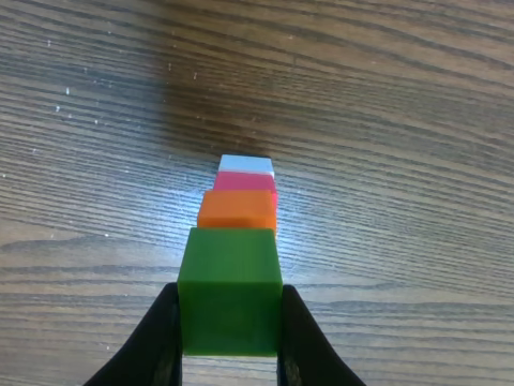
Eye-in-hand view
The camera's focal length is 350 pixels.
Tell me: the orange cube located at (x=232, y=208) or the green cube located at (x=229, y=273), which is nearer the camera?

green cube

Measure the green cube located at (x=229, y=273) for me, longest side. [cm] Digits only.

3.5

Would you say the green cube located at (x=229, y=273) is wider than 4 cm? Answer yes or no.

No.

